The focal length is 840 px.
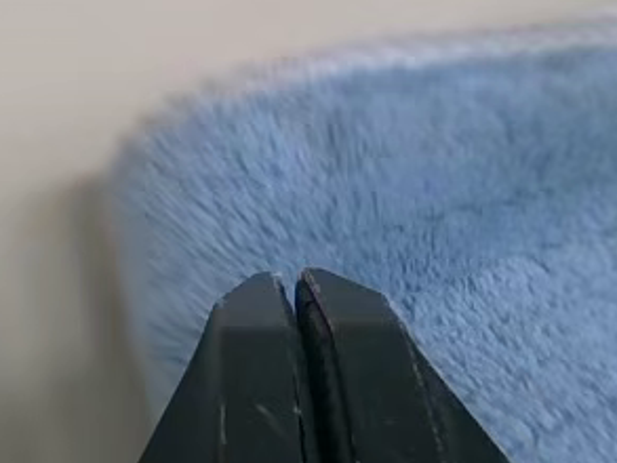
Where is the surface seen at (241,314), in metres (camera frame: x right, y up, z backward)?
(-0.007, -0.008, -0.082)

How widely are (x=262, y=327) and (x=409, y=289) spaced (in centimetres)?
5.3

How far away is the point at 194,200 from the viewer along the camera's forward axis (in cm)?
13.1

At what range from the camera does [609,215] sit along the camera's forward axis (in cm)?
15.5

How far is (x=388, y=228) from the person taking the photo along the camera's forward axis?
13.3cm

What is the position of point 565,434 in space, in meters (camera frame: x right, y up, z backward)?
(0.034, -0.027, -0.115)

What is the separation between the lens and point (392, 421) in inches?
2.71

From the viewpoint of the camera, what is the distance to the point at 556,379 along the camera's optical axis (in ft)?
0.401

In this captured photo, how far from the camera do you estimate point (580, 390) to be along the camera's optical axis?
0.399 feet

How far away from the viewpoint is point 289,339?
78mm

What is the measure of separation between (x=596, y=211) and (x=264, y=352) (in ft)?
0.319

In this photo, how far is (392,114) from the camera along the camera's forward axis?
146mm

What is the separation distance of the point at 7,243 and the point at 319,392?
103 mm

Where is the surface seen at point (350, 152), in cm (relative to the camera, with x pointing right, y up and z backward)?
(0.7, 1.3, -13.9)

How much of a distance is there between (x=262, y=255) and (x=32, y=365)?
0.156 feet

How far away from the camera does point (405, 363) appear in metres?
0.075
